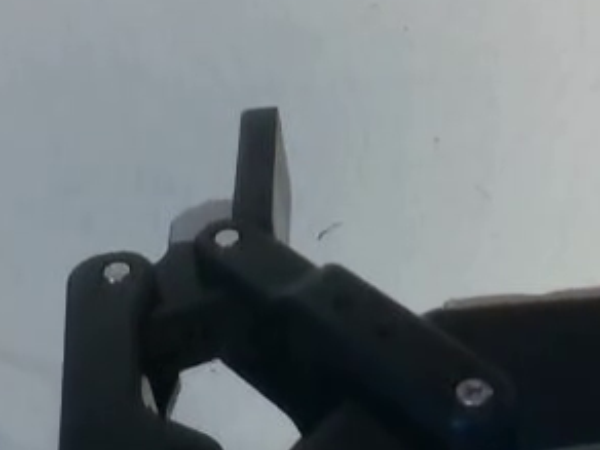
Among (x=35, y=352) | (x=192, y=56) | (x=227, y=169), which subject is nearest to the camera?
(x=192, y=56)

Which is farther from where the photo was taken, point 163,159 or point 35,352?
point 35,352

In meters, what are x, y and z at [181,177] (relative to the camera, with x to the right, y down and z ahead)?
(-0.056, -0.022, 0.599)

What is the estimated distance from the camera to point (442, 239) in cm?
60.4

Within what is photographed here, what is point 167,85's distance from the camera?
56.3 centimetres

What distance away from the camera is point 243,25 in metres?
0.536

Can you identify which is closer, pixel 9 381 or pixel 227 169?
pixel 227 169

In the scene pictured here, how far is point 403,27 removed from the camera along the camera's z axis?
525 mm

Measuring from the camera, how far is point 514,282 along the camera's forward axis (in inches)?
24.22

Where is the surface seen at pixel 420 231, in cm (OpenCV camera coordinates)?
(5.8, 0.3, 60.1)

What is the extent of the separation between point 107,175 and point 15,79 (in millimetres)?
64

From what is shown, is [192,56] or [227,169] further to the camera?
[227,169]

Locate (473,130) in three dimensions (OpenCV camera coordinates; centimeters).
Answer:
(7.7, -4.2, 55.6)

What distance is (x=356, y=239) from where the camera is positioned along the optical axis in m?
0.611

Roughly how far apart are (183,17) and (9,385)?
0.943ft

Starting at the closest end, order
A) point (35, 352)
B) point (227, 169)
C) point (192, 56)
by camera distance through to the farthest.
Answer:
point (192, 56) < point (227, 169) < point (35, 352)

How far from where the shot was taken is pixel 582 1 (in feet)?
1.660

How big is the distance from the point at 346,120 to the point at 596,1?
4.81 inches

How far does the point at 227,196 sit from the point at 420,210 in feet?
0.304

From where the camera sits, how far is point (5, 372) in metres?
0.720

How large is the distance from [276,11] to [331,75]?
3.8cm

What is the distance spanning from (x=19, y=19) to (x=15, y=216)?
0.393 ft

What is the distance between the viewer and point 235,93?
0.561 m
